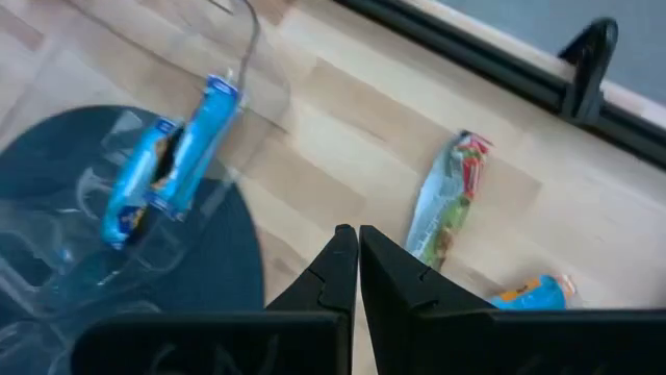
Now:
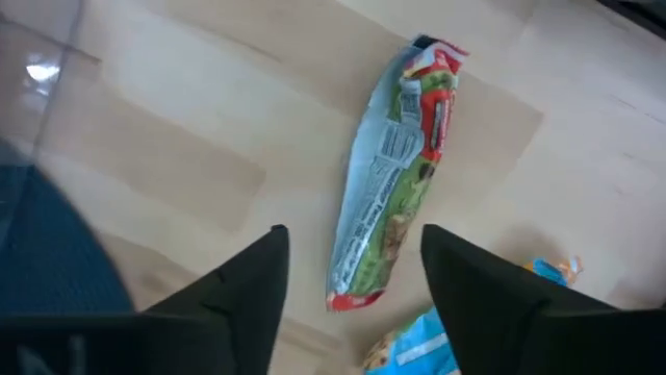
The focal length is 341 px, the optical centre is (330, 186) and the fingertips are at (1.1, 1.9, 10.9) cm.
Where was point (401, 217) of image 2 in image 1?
[449, 230]
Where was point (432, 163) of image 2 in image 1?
[468, 197]
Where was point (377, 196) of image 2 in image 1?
[434, 216]
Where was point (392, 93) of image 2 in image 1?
[446, 160]
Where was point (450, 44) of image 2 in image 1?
[480, 136]
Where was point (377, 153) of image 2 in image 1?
[435, 194]
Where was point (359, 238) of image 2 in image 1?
[421, 240]
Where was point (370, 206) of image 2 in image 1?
[430, 222]
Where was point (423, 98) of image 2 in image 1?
[463, 162]
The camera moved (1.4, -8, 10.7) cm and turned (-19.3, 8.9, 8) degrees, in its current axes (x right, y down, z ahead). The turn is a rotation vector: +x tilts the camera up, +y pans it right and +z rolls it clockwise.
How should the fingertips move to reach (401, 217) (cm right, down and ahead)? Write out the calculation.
Same point in image 1: (449, 230)
Lens distortion: small
Without the rotation = (449, 230) rotated by (19.3, -8.9, -8) degrees = (391, 101)
Disparity in y = 101 - 217 = -116 px
Pixels from centre = 101 - 186 = -85 px
Depth = (focal length * move down - pixels from centre * move ahead) / disparity = (341 * (-8) - (-85) * 10.7) / (-116) = (-2728 - (-909.5)) / (-116) = -1818.5 / (-116) = 15.7 cm
Right of the camera = (x - centre x) * depth / focal length = (401 - 330) * 15.7 / 341 = 3.3 cm
Down from the camera = (y - centre y) * depth / focal length = (217 - 186) * 15.7 / 341 = 1.4 cm
From the fingertips = (right, down, depth) - fingertips = (3.3, 1.4, 15.7) - (1.1, 1.9, 10.9) = (2.2, -0.5, 4.8) cm
If I closed now, would that point be between the fingertips? no
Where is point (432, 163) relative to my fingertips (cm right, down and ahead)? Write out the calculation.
Same point in image 1: (468, 197)
Lens distortion: small
Without the rotation = (468, 197) rotated by (19.3, -8.9, -8) degrees = (407, 65)
Disparity in y = 65 - 163 = -98 px
Pixels from centre = 65 - 186 = -121 px
Depth = (focal length * move down - pixels from centre * move ahead) / disparity = (341 * (-8) - (-121) * 10.7) / (-98) = (-2728 - (-1294.7)) / (-98) = -1433.3 / (-98) = 14.6 cm
Right of the camera = (x - centre x) * depth / focal length = (432 - 330) * 14.6 / 341 = 4.4 cm
Down from the camera = (y - centre y) * depth / focal length = (163 - 186) * 14.6 / 341 = -1.0 cm
From the fingertips = (right, down, depth) - fingertips = (4.4, -1.0, 14.6) - (1.1, 1.9, 10.9) = (3.3, -2.9, 3.7) cm
If I closed now, would that point be between the fingertips? no
